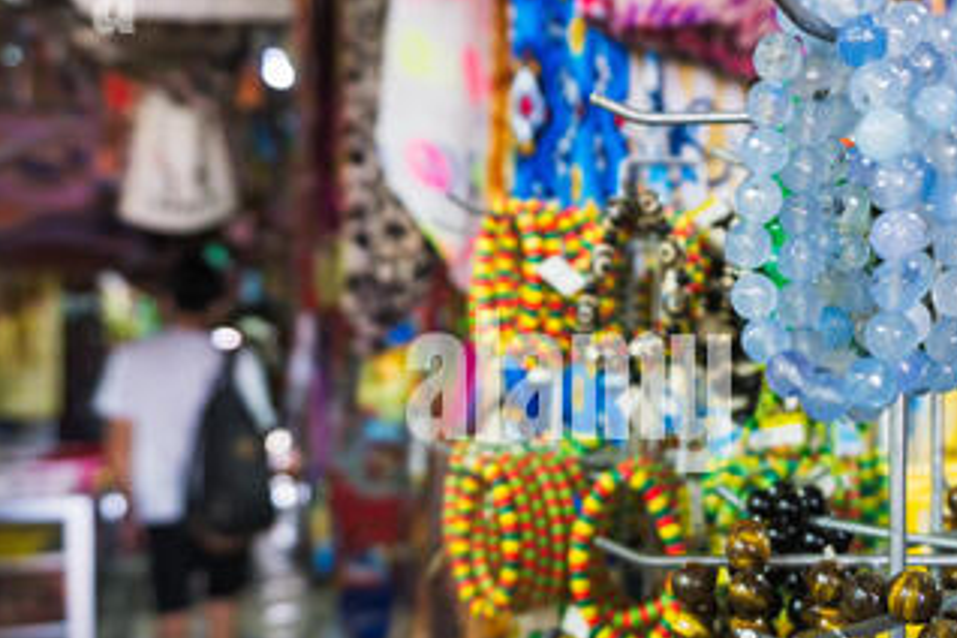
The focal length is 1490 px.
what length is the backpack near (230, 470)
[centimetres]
Looks like 43.0 centimetres.
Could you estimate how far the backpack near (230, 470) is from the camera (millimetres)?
3222 millimetres from the camera.
